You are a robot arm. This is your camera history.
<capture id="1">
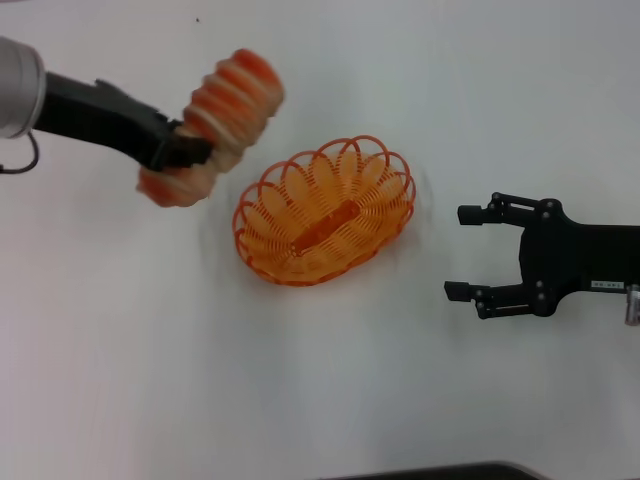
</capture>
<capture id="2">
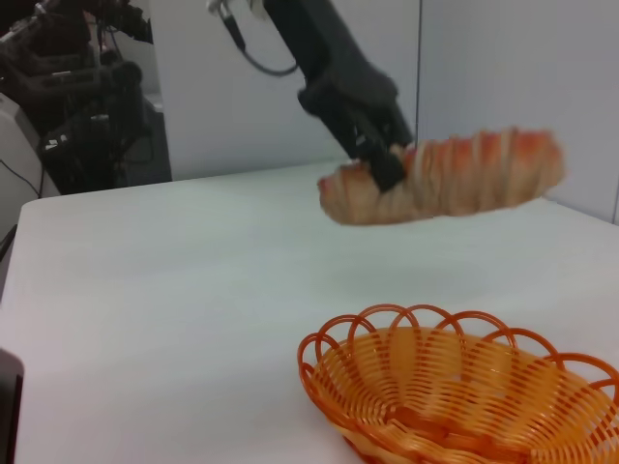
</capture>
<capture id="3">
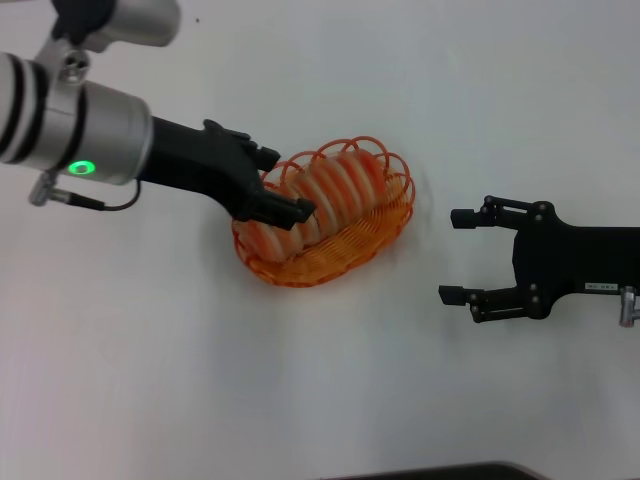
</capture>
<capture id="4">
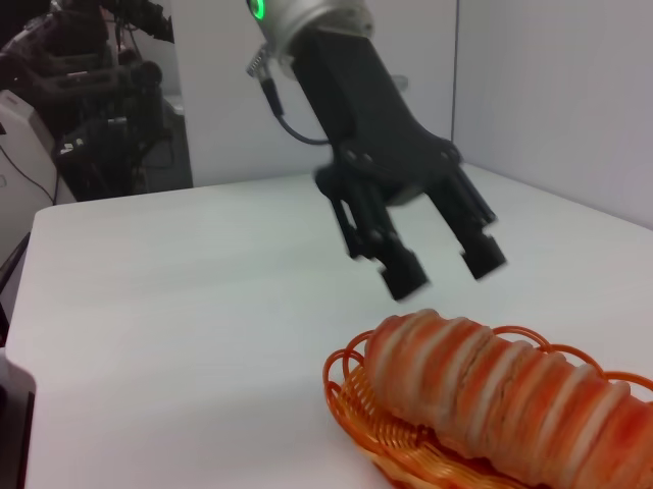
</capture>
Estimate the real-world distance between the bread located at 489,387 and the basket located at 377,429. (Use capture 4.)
76 millimeters
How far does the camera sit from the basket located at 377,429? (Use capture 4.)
335 millimeters
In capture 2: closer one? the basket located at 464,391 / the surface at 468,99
The basket located at 464,391
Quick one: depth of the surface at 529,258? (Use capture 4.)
583 millimeters
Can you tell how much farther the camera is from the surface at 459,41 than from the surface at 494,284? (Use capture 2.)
370 millimeters
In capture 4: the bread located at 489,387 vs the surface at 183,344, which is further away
The surface at 183,344
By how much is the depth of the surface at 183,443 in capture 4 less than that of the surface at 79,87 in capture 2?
977 millimeters
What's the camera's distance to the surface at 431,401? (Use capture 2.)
348 millimeters
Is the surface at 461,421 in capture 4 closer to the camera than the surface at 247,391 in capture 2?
Yes
